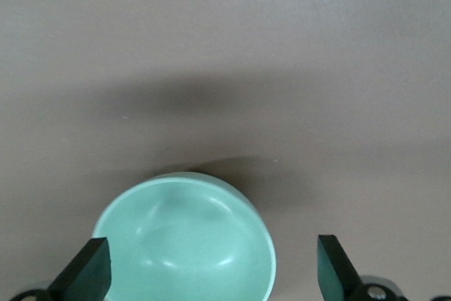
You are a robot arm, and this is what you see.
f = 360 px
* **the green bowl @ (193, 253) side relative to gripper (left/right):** left
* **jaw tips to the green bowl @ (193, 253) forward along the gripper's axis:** 12.6 centimeters
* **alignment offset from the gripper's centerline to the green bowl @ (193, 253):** 2.5 centimeters to the left, then 7.3 centimeters down
